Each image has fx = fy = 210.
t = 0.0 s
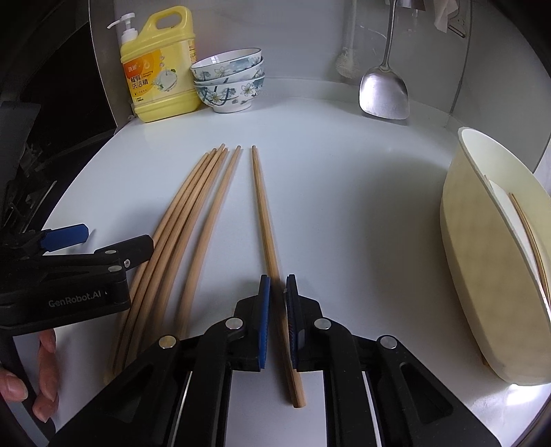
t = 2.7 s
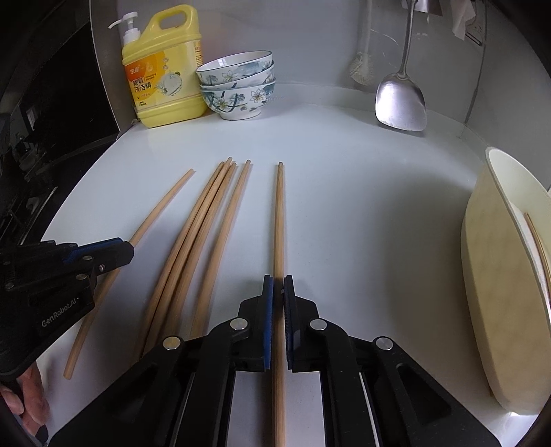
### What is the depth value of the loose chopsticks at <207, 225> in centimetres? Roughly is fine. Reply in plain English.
The depth is 16 cm.

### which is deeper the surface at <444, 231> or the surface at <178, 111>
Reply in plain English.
That's the surface at <178, 111>.

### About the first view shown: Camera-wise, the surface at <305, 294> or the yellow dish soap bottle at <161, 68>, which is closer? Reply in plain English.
The nearer one is the surface at <305, 294>.

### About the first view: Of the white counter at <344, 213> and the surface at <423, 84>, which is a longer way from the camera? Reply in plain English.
The surface at <423, 84> is further away.

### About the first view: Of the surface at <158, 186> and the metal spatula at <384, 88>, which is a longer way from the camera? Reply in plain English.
The metal spatula at <384, 88>, it's more distant.

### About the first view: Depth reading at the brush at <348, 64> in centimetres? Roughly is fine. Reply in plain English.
Estimated at 28 cm.

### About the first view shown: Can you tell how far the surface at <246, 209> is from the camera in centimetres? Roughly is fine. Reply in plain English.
Around 17 cm.

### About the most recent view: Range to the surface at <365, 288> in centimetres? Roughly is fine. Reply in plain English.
The camera is 13 cm from the surface at <365, 288>.

